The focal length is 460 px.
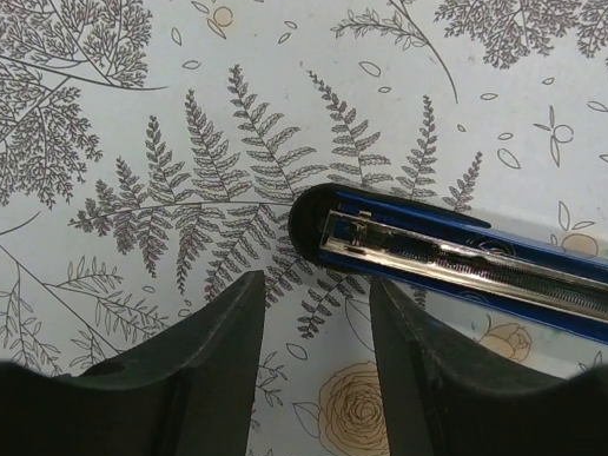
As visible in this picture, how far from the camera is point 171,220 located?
0.180 metres

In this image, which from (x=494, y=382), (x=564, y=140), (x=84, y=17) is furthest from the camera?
(x=84, y=17)

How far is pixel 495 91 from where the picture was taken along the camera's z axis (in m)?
0.163

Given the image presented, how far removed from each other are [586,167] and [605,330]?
0.057m

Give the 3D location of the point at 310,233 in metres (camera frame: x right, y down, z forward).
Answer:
(0.003, 0.002, 0.170)

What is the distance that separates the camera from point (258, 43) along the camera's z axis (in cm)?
17.2

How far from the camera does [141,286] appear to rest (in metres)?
0.183

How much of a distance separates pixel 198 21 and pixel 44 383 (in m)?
0.164

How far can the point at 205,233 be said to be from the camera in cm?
17.9

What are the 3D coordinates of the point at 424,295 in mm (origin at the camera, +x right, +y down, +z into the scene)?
(45, 25, 169)

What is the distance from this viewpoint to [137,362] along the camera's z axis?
79 mm

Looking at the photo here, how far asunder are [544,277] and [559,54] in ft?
0.259

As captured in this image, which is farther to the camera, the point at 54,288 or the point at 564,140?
the point at 54,288

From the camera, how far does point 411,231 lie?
161 millimetres

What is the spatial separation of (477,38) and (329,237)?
89mm

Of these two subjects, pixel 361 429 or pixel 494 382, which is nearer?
pixel 494 382

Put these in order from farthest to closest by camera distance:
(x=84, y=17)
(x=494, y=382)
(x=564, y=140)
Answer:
(x=84, y=17)
(x=564, y=140)
(x=494, y=382)

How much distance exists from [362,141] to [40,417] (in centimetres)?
14.6

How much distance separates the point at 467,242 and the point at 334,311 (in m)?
0.055

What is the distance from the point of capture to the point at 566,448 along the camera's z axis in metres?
0.037

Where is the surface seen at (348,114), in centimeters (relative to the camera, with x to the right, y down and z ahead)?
(1.6, -4.1, 17.0)

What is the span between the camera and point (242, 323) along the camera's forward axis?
0.109 meters
